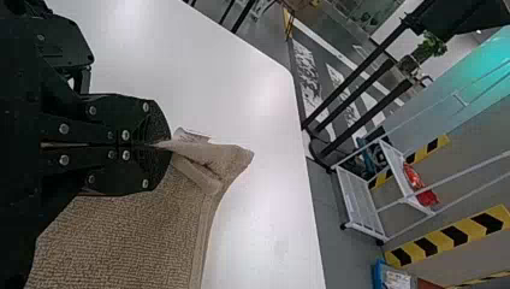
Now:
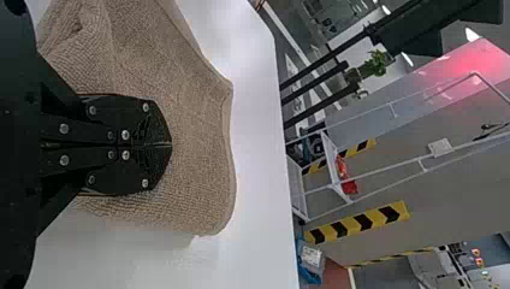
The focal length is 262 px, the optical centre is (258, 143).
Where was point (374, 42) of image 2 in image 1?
[417, 32]
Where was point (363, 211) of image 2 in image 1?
[452, 222]
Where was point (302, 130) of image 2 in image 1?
[359, 140]
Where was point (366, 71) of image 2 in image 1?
[422, 55]
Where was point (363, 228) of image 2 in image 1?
[457, 242]
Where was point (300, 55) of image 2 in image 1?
[343, 61]
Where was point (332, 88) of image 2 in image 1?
[388, 85]
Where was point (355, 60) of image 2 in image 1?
[406, 47]
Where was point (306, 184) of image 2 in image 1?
[375, 200]
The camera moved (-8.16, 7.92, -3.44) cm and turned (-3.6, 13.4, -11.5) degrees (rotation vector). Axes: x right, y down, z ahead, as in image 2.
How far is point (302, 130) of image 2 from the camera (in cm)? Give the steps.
Same point in image 1: (359, 140)
Lens distortion: small
With the camera's turn undone = (359, 140) rotated by (3.6, -13.4, 11.5) degrees = (294, 137)
Disparity in x = 294 - 302 = -8 px, too small to triangulate
Depth by eye ~ 286.8 cm
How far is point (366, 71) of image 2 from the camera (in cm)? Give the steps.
Same point in image 1: (422, 55)
Lens distortion: small
With the camera's turn undone = (422, 55) rotated by (3.6, -13.4, 11.5) degrees = (363, 73)
Disparity in x = 363 - 366 = -3 px, too small to triangulate
Depth by eye ~ 931.9 cm
